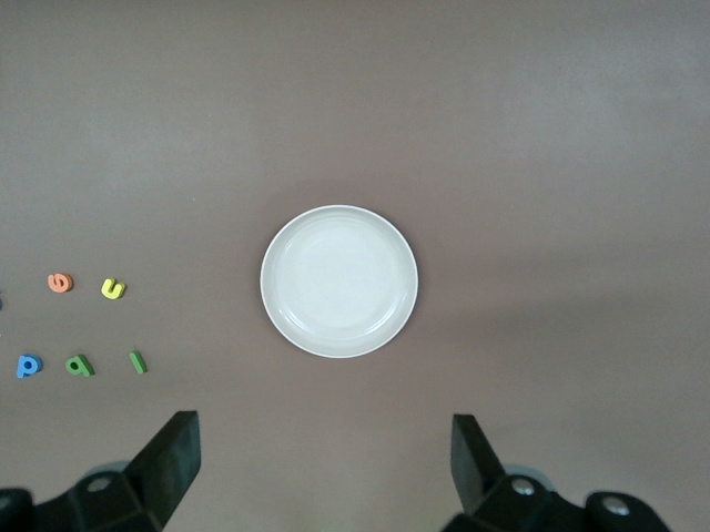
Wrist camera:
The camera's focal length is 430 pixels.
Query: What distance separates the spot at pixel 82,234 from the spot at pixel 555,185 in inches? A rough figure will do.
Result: Around 24 inches, point to point.
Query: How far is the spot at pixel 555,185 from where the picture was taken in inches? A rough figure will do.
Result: Its depth is about 21 inches.
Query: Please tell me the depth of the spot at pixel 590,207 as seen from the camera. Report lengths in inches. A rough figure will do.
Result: Looks like 22 inches.
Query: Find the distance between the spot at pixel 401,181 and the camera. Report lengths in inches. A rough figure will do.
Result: Looks like 21 inches.
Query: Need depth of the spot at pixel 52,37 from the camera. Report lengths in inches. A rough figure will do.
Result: Its depth is about 20 inches.
